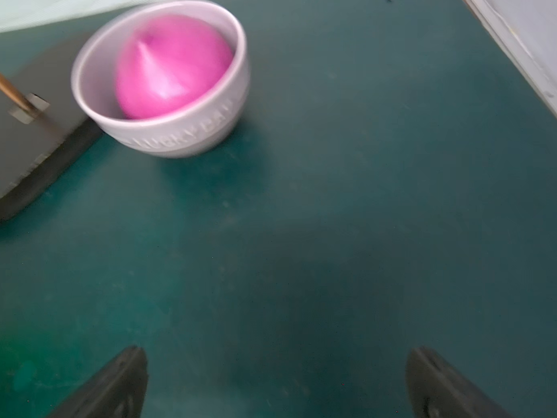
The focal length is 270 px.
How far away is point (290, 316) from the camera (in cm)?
16.6

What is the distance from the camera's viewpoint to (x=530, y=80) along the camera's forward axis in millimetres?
249

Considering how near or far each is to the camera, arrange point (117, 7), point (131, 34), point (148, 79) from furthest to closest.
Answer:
1. point (117, 7)
2. point (131, 34)
3. point (148, 79)

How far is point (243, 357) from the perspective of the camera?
0.16 meters

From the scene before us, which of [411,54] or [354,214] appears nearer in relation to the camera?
[354,214]

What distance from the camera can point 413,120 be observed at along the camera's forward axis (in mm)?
230

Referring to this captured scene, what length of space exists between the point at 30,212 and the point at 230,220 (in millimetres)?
167

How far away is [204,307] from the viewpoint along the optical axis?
0.559ft

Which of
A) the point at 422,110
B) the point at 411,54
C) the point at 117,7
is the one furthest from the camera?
the point at 117,7

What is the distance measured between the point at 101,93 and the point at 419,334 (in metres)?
0.25

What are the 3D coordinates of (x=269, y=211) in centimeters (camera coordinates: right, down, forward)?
(-0.7, 0.1, 19.9)

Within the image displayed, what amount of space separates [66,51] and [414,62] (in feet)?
1.16

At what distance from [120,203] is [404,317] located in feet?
0.70

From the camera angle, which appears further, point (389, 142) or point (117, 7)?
point (117, 7)

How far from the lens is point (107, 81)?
0.626ft

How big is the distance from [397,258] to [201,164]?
0.16 metres

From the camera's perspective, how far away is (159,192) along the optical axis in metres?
0.21

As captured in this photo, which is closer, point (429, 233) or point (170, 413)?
point (170, 413)

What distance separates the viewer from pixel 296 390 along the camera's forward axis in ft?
0.49

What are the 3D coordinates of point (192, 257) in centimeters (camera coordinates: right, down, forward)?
(-6.0, 3.2, 18.6)

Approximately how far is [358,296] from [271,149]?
0.12 meters

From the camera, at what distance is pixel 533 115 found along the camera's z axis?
229 mm

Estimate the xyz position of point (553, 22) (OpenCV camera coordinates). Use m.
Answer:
(0.247, -0.157, 0.258)
